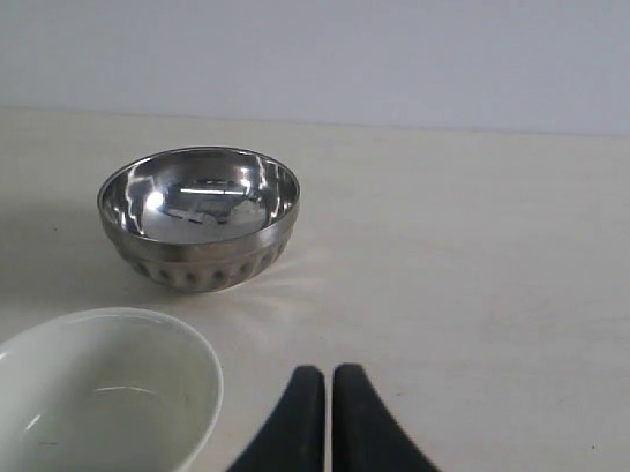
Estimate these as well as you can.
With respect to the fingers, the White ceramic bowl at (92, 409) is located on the left.
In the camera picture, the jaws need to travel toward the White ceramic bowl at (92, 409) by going down.
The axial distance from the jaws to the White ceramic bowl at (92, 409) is 16 cm.
